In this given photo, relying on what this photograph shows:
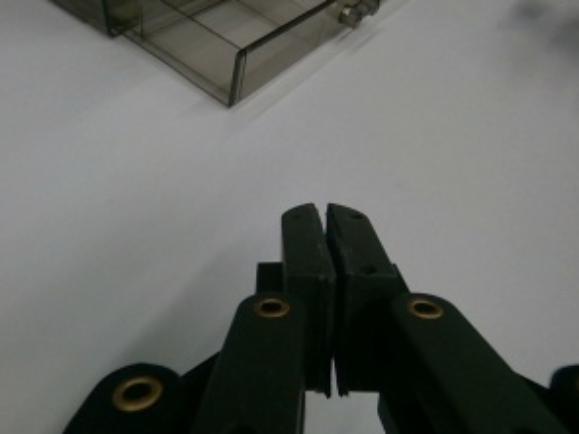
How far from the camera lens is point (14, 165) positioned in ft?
0.542

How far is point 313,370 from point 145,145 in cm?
13.9

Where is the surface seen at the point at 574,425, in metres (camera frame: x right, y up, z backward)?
(0.036, -0.026, -0.054)

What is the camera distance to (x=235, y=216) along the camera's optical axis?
0.567ft

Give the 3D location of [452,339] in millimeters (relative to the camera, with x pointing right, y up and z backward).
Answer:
(24, -18, -64)

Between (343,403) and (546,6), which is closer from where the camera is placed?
(343,403)

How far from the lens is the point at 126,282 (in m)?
0.148

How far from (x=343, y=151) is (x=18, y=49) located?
6.54 inches

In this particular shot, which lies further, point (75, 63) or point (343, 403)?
point (75, 63)

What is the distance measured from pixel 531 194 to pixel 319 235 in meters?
0.170

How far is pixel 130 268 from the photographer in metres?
0.151

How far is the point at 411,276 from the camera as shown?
0.568 feet

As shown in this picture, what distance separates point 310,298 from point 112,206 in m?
0.114

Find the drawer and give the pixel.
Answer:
(241, 38)

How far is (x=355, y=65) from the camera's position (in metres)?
0.251

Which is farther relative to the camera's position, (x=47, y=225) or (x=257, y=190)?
(x=257, y=190)

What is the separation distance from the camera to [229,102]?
0.204 metres

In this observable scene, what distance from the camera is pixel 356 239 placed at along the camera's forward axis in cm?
8.8
